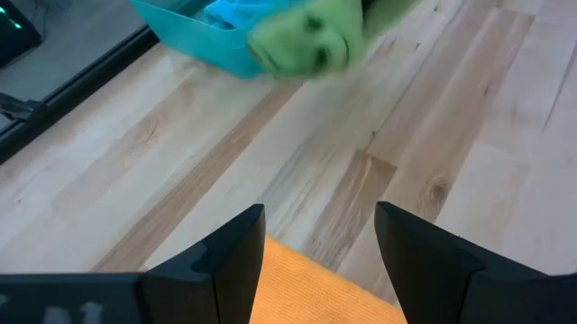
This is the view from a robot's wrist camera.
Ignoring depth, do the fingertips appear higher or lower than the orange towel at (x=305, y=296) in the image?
higher

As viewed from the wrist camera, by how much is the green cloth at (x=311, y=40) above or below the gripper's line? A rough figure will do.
up 7 centimeters

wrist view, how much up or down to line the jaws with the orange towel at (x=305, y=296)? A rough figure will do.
down 10 centimeters

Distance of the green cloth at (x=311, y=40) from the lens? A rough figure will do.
19 centimeters

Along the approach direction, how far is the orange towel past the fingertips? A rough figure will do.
6 centimeters

